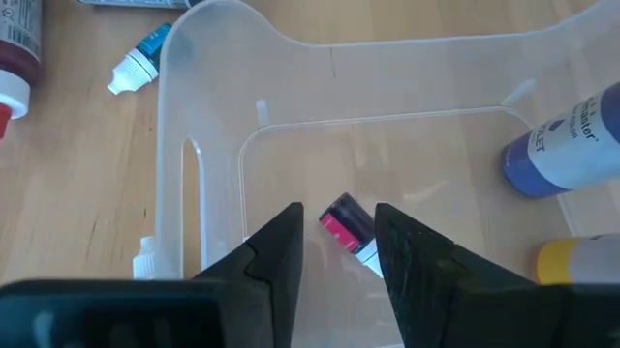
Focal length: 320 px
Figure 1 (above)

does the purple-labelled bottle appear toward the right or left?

right

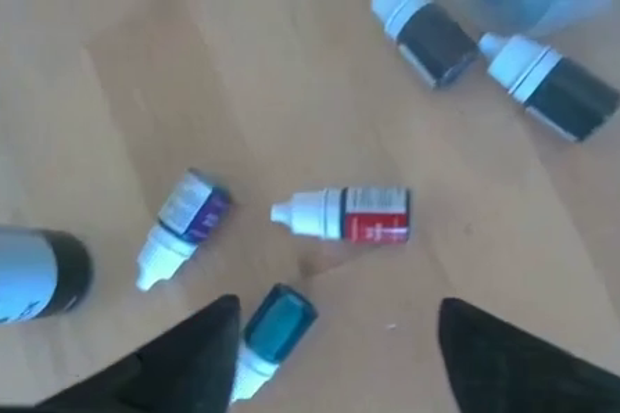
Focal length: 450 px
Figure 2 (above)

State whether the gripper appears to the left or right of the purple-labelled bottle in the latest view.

right

